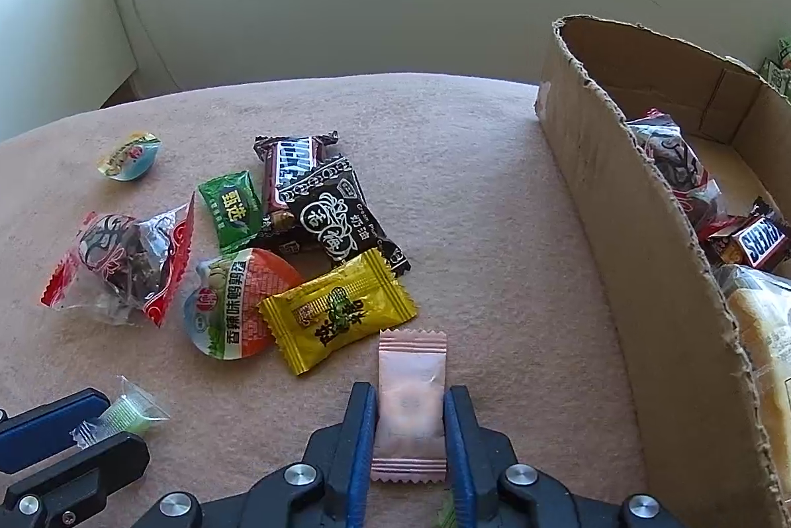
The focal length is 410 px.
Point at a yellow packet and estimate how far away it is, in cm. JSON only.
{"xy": [359, 298], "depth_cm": 13.6}
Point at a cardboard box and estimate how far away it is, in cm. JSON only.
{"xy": [708, 466], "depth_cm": 7.1}
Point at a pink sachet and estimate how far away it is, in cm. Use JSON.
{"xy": [410, 438], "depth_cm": 11.5}
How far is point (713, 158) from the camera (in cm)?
19.4
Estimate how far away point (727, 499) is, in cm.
6.1
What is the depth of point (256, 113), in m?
0.215
